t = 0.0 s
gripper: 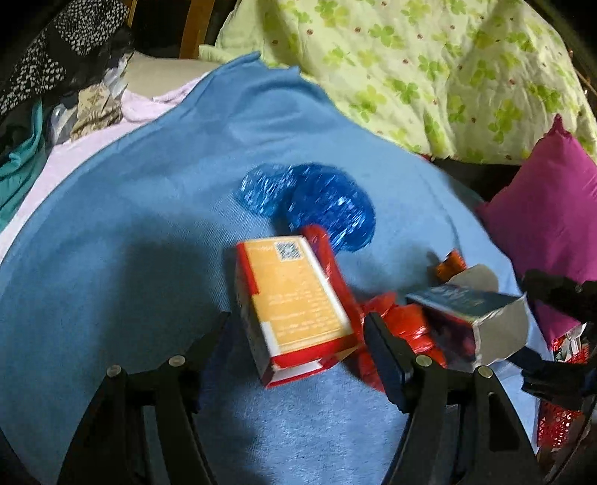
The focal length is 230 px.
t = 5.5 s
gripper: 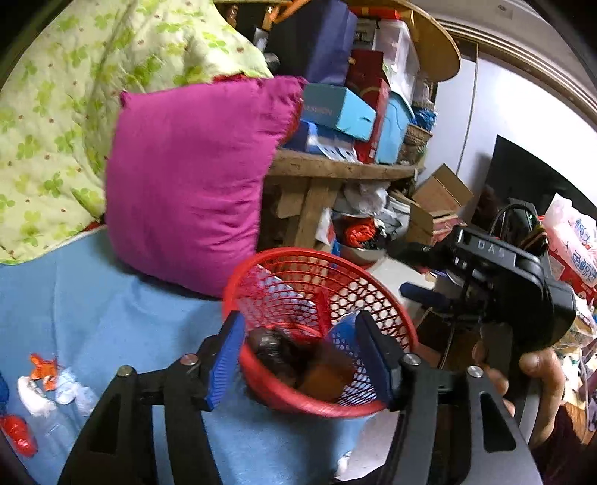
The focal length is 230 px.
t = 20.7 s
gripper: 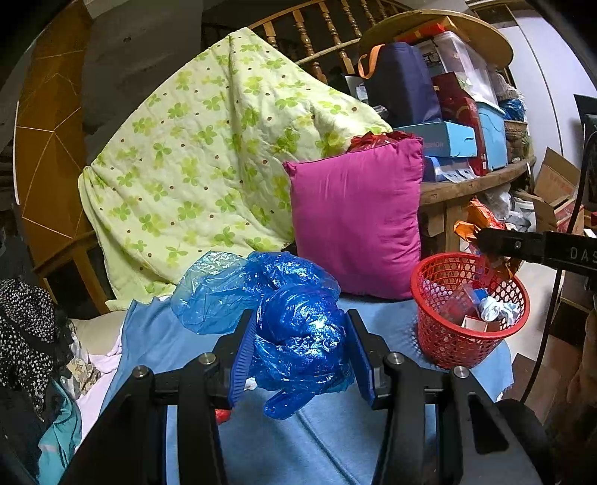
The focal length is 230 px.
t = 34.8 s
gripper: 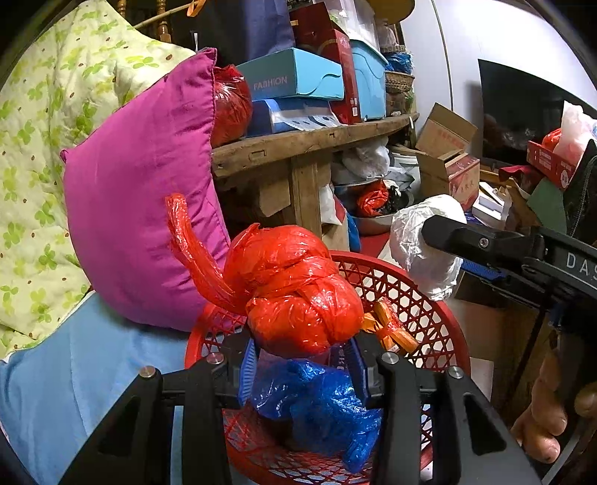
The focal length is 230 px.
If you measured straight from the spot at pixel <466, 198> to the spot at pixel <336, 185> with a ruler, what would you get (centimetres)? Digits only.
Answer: 90.5
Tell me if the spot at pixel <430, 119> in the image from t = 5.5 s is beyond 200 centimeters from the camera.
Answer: no
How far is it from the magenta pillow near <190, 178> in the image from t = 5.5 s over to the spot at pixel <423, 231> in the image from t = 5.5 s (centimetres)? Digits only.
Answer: 141.0
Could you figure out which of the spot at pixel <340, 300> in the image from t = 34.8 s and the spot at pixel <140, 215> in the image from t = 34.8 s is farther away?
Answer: spot at pixel <140, 215> in the image from t = 34.8 s
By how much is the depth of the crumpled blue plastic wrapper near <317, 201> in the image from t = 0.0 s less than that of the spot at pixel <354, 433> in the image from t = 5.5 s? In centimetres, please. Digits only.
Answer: 10.8
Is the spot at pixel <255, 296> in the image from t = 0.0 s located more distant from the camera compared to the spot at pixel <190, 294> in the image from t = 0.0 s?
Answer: no
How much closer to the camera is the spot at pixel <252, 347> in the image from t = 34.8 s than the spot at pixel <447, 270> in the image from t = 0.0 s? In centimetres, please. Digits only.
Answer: 11.9
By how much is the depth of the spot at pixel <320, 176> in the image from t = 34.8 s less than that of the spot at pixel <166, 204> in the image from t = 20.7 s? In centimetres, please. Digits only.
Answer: 40.4
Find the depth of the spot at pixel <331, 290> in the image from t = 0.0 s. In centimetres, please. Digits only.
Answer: 13.0
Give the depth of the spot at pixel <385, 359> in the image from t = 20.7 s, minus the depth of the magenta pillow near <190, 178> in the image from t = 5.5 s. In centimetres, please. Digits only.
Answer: -19.0
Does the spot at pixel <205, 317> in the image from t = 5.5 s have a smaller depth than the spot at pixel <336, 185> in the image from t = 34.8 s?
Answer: yes
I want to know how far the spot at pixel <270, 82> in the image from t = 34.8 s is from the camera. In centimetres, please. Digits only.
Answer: 36.1
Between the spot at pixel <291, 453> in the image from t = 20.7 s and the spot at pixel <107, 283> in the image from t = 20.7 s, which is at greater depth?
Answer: spot at pixel <107, 283> in the image from t = 20.7 s
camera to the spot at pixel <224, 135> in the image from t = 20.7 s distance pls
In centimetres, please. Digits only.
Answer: 96.9
